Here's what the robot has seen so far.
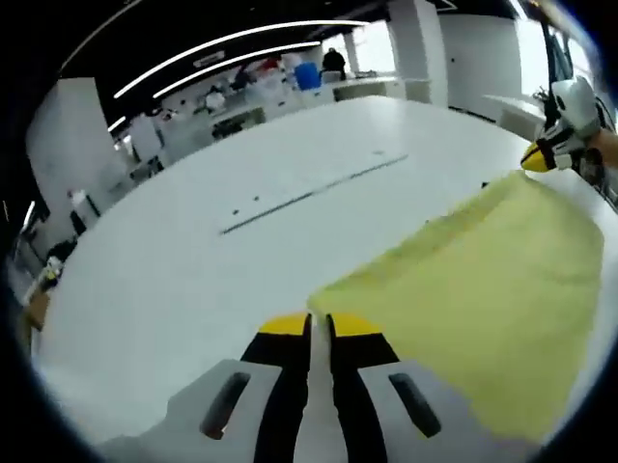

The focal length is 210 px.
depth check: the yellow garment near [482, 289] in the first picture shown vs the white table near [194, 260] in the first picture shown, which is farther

The white table.

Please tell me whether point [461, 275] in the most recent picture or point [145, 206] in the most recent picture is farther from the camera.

Point [145, 206] in the most recent picture.

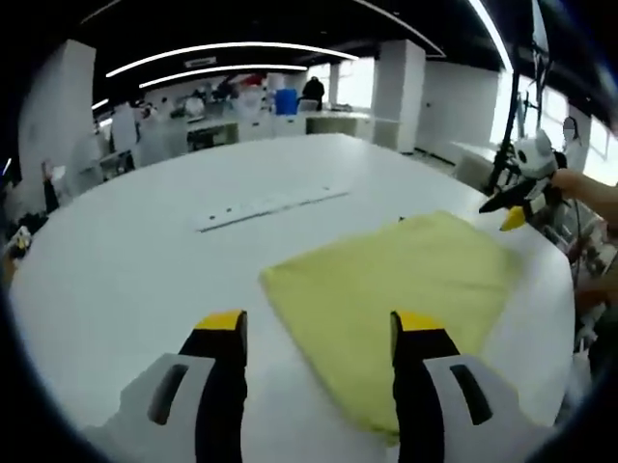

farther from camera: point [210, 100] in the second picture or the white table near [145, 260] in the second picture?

Point [210, 100] in the second picture.

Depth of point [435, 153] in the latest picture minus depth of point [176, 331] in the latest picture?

389.0 cm.

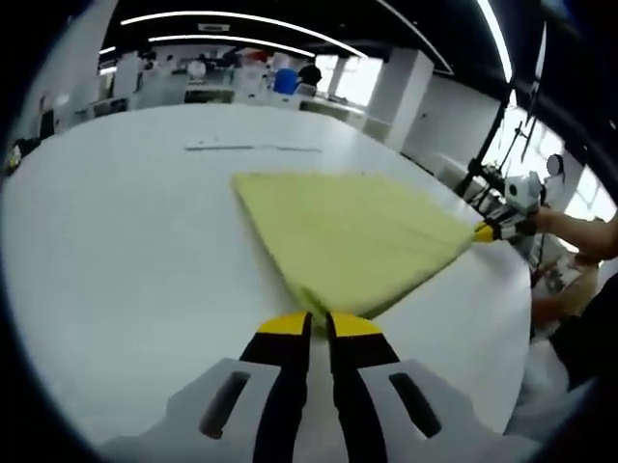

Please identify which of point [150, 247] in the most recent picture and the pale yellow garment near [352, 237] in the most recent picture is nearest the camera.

Point [150, 247] in the most recent picture.

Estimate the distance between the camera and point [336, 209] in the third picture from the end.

21.9 cm.

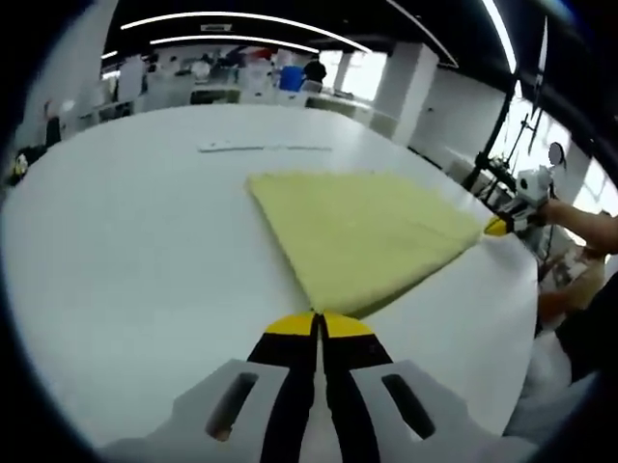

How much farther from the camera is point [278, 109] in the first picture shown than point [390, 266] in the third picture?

163.8 cm.

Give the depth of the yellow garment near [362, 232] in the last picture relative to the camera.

22.3 cm.

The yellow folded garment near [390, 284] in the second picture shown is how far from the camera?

21.5 cm.

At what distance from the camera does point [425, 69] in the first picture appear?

262.3 cm.

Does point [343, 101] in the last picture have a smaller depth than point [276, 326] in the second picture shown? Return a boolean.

False

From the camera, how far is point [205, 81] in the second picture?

415.3 cm.

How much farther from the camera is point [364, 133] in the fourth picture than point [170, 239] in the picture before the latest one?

58.2 cm.

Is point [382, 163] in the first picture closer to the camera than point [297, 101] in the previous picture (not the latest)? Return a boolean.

True

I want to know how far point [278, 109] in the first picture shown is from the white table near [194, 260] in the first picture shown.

206.9 cm.

